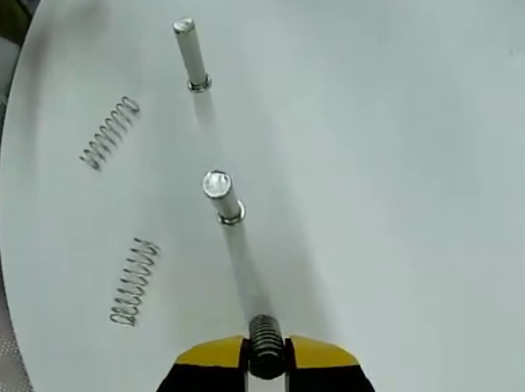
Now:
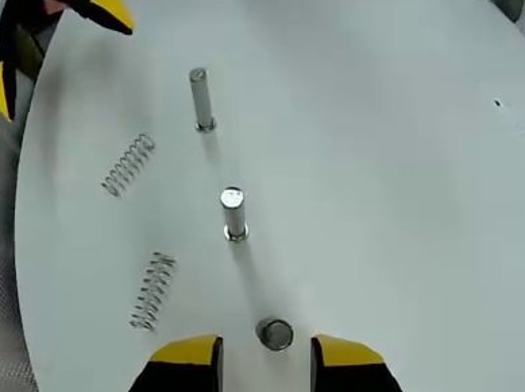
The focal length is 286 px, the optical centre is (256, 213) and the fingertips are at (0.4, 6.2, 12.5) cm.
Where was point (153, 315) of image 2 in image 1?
[136, 308]
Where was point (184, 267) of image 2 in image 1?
[168, 254]
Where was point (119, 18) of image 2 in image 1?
out of view
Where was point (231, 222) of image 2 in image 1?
[221, 206]
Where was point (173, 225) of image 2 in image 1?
[158, 204]
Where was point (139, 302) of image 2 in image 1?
[120, 294]
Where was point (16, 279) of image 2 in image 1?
[1, 263]
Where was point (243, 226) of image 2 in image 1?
[237, 207]
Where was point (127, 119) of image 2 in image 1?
[113, 80]
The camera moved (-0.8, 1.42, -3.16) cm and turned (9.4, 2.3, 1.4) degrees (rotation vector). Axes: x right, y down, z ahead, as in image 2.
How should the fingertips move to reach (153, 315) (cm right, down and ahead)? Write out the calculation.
In image 1: (136, 308)
Lens distortion: noticeable, but triangulation still works here
Corrected for the turn = (136, 308) rotated by (-9.4, -2.3, -1.4) degrees = (116, 369)
Disparity in y = 369 - 315 = 54 px
Pixels from centre = 369 - 213 = 156 px
Depth = (focal length * move down - pixels from centre * move ahead) / disparity = (286 * 1.42 - 156 * (-3.16)) / 54 = (406.12 - (-492.96)) / 54 = 899.08 / 54 = 16.6 cm
Right of the camera ≈ -6.6 cm
Down from the camera ≈ 6.6 cm
Offset = (right, down, depth) - fingertips = (-6.6, 6.6, 16.6) - (0.4, 6.2, 12.5) = (-7.0, 0.4, 4.1) cm
Would the fingertips close on that exact spot? no
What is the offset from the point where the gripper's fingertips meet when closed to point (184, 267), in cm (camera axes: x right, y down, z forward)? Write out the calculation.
In image 1: (168, 254)
Lens distortion: small
Corrected for the turn = (168, 254) rotated by (-9.4, -2.3, -1.4) degrees = (153, 307)
Disparity in y = 307 - 267 = 40 px
Pixels from centre = 307 - 213 = 94 px
Depth = (focal length * move down - pixels from centre * move ahead) / disparity = (286 * 1.42 - 94 * (-3.16)) / 40 = (406.12 - (-297.04)) / 40 = 703.16 / 40 = 17.6 cm
Right of the camera ≈ -4.6 cm
Down from the camera ≈ 3.5 cm
Offset = (right, down, depth) - fingertips = (-4.6, 3.5, 17.6) - (0.4, 6.2, 12.5) = (-5.0, -2.7, 5.1) cm
Would the fingertips close on that exact spot? no
